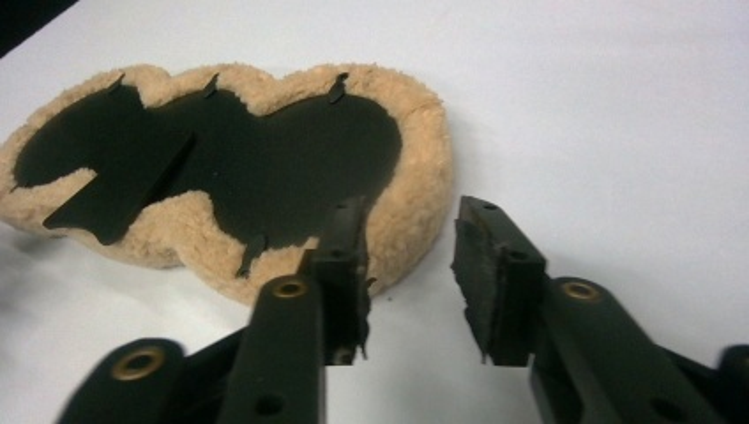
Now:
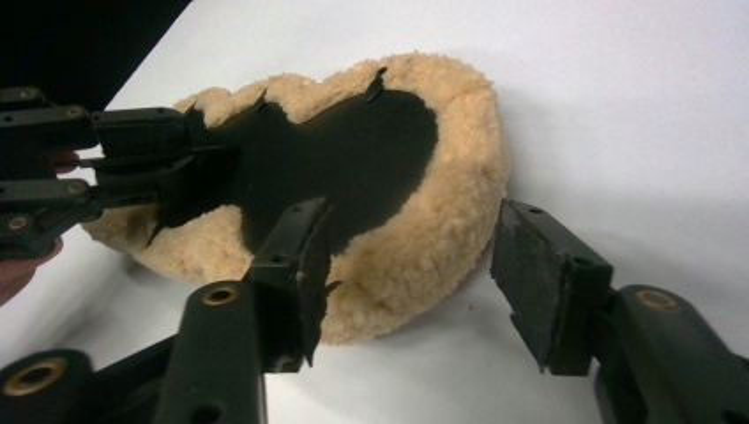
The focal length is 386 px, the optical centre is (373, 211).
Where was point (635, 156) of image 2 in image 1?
[541, 177]
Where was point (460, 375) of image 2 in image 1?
[390, 362]
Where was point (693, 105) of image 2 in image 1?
[584, 141]
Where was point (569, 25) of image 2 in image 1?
[493, 62]
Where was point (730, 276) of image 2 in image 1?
[606, 276]
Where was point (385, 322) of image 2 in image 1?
hidden
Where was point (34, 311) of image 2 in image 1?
out of view
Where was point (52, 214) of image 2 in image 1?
moved
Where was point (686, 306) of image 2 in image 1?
on the gripper
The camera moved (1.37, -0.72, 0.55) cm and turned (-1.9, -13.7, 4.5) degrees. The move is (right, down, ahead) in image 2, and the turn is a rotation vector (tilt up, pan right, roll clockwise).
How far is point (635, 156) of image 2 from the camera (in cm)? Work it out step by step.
Same point in image 1: (541, 177)
Lens distortion: small
Corrected for the turn = (541, 177) rotated by (1.9, 13.7, -4.5) degrees = (663, 139)
Shift in x = 663 - 635 = 28 px
Pixels from centre = 663 - 373 = 290 px
Depth = (focal length * move right - pixels from centre * move ahead) / shift = (386 * 1.37 - 290 * 0.55) / 28 = (528.82 - 159.5) / 28 = 369.32 / 28 = 13.2 cm
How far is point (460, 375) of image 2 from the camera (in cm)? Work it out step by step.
Same point in image 1: (390, 362)
Lens distortion: small
Corrected for the turn = (390, 362) rotated by (1.9, 13.7, -4.5) degrees = (496, 348)
Shift in x = 496 - 460 = 36 px
Pixels from centre = 496 - 373 = 123 px
Depth = (focal length * move right - pixels from centre * move ahead) / shift = (386 * 1.37 - 123 * 0.55) / 36 = (528.82 - 67.65) / 36 = 461.17 / 36 = 12.8 cm
